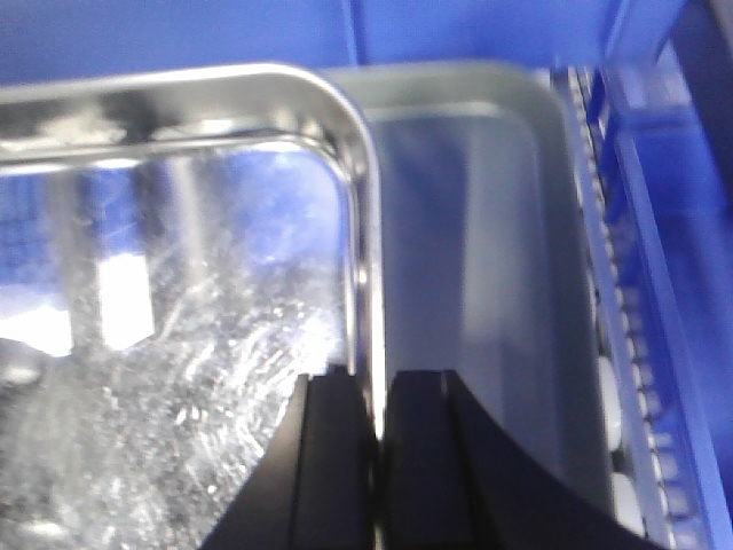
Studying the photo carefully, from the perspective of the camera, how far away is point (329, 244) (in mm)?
181

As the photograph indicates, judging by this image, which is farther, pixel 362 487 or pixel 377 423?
pixel 377 423

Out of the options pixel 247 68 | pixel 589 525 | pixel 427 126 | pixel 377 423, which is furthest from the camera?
pixel 427 126

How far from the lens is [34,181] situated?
0.200 meters

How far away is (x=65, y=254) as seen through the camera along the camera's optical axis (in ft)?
0.632

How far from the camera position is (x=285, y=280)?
0.179 metres

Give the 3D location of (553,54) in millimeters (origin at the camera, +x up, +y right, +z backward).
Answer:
(90, 82, -251)

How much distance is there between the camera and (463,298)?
0.219 metres

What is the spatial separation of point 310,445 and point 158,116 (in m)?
0.139

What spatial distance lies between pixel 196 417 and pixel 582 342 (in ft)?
0.436

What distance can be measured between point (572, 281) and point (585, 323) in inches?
0.62

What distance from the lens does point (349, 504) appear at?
0.078 m

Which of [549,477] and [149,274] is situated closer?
[549,477]

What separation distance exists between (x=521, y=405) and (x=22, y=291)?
176 mm

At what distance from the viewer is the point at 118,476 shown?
6.69 inches

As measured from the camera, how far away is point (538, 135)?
226 millimetres

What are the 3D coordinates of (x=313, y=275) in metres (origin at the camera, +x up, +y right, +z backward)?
(-0.006, -0.017, -0.178)

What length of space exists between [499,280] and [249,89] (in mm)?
113

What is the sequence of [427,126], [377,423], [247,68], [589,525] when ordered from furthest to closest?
[427,126]
[247,68]
[377,423]
[589,525]

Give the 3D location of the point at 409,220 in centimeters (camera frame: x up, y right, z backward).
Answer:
(1.5, 1.7, -23.3)

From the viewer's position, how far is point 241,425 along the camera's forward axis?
0.553 ft

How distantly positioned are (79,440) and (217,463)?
0.045 metres
